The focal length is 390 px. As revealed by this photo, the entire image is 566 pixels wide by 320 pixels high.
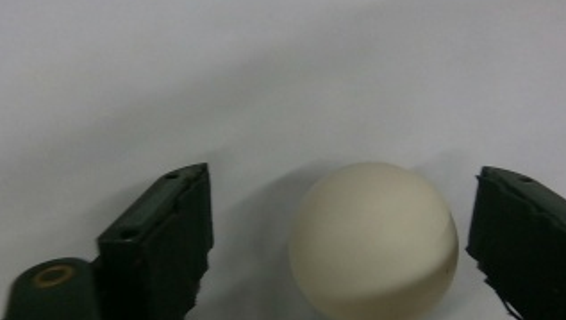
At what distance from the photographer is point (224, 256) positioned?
0.359 ft

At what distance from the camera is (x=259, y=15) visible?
5.22 inches

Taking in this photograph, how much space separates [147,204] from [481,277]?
0.094 meters

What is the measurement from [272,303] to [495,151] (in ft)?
0.277

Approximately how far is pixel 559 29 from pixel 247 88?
11.4 centimetres

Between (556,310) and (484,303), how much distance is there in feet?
0.146

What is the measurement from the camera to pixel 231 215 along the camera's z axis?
11.3 centimetres

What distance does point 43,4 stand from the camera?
5.17 inches

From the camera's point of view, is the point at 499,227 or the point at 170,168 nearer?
the point at 499,227

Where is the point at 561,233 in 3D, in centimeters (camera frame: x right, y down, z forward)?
(5.0, 1.3, 6.6)

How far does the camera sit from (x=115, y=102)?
4.81 inches

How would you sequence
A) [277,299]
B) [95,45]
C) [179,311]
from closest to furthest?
1. [179,311]
2. [277,299]
3. [95,45]

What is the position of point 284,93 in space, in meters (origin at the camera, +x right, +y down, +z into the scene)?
(0.001, -0.021, 0.124)

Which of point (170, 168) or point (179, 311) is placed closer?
point (179, 311)

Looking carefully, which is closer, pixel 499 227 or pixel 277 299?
pixel 499 227

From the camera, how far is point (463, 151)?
12.0 centimetres

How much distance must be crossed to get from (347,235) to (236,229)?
1.72 inches

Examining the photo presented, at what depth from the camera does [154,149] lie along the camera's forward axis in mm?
118

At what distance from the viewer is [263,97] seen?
4.88 inches

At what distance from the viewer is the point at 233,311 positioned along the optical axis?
0.105m

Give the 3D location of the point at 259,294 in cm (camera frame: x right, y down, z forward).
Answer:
(-0.6, 3.7, 10.7)

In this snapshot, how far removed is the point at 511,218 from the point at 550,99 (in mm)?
73

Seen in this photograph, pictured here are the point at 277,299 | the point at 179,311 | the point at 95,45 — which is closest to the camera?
the point at 179,311
